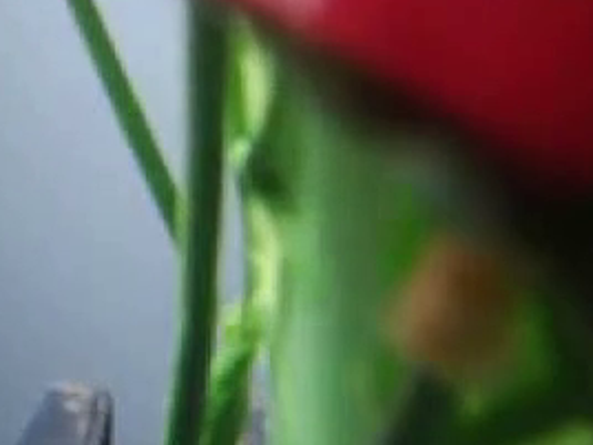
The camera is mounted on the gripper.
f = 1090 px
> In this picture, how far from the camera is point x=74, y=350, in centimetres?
92.5 centimetres
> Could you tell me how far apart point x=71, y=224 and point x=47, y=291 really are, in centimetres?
6.9 centimetres
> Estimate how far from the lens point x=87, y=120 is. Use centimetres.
87.9 centimetres
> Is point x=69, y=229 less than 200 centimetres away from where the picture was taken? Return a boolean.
true
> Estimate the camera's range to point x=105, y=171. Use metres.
0.878 metres
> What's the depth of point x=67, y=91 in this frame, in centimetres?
88.6 centimetres
